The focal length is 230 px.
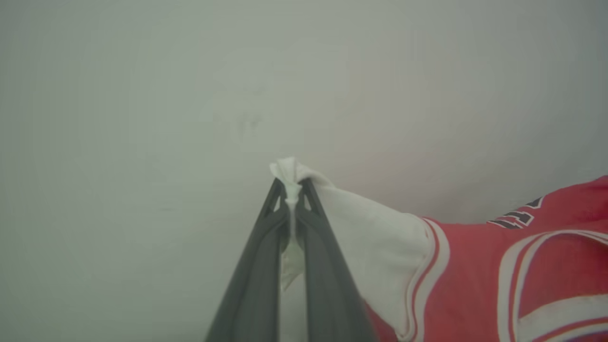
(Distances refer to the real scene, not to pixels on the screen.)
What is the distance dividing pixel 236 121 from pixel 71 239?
0.881 ft

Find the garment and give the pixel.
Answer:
[475,270]

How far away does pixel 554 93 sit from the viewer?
0.274 metres

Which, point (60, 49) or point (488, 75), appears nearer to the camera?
point (60, 49)

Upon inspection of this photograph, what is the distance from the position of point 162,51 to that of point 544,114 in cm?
45.3

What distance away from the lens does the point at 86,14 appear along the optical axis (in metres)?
0.193

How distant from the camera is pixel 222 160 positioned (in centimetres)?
26.0

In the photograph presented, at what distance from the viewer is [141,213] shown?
0.277 m

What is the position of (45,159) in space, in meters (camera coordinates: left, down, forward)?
(0.280, -0.005, 0.238)

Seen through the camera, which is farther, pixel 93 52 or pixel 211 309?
pixel 211 309

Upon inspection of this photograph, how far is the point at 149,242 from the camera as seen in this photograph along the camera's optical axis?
295 millimetres

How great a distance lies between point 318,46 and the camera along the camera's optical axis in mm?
225

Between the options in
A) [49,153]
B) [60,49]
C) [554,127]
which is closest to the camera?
[60,49]

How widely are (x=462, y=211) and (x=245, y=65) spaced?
35.0cm

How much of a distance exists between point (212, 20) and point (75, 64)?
13.7cm

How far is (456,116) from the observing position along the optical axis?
0.271 meters

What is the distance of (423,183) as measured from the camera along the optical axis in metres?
0.303

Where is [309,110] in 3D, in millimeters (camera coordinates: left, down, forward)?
(-8, -57, 249)
